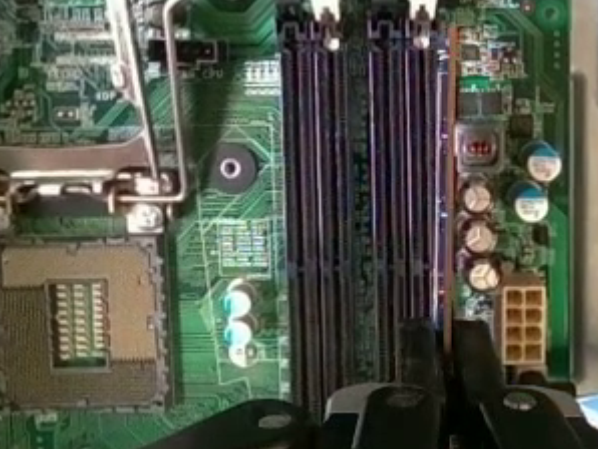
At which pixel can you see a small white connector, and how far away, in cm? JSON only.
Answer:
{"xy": [524, 321], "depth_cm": 17.8}

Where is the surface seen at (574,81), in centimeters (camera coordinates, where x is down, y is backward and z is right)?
(-3.5, -18.5, 6.7)

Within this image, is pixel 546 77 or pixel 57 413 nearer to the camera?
pixel 546 77

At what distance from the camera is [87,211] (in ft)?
0.63

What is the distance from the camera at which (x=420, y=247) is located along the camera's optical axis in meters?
0.18

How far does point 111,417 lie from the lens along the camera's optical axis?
0.672 ft

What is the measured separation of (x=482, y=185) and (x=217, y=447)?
0.307 ft

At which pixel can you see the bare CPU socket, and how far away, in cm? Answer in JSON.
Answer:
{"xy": [77, 315], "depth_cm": 19.9}

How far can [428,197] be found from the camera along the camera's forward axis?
0.18 meters

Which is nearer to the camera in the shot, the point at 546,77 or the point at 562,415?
the point at 562,415

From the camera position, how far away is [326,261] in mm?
186

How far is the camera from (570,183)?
0.602ft

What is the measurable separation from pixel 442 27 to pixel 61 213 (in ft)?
0.33

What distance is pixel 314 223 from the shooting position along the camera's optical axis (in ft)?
0.61

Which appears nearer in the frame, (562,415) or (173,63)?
(562,415)

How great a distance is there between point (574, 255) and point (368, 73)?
0.07 meters

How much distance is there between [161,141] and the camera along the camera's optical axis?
18.6 centimetres

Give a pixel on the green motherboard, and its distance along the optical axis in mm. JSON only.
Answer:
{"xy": [229, 169], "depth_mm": 189}

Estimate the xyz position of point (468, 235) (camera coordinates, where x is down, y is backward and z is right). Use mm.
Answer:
(2, -176, 38)

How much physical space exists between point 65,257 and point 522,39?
119 mm
